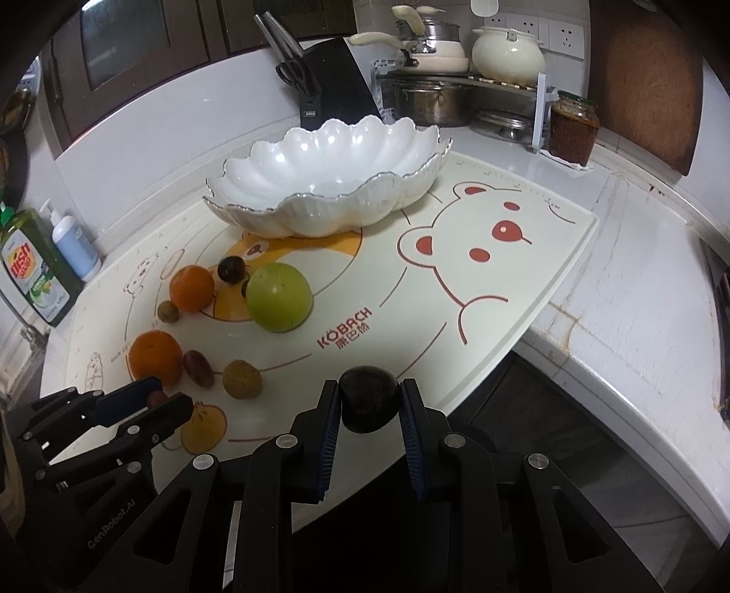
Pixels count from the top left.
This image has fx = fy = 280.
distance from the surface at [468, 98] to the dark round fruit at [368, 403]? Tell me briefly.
Just about 68cm.
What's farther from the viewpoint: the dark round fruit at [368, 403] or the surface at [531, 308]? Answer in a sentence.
It would be the surface at [531, 308].
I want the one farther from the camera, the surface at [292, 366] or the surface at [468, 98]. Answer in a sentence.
The surface at [468, 98] is the more distant one.
